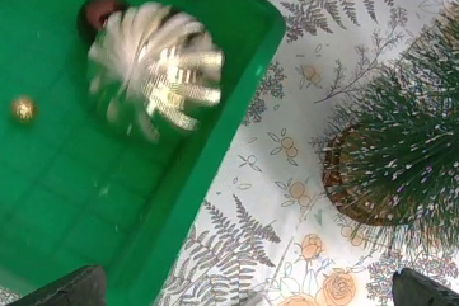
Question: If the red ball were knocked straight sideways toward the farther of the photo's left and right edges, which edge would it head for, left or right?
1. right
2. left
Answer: 1.

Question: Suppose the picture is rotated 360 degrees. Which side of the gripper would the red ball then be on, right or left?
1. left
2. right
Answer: 1.

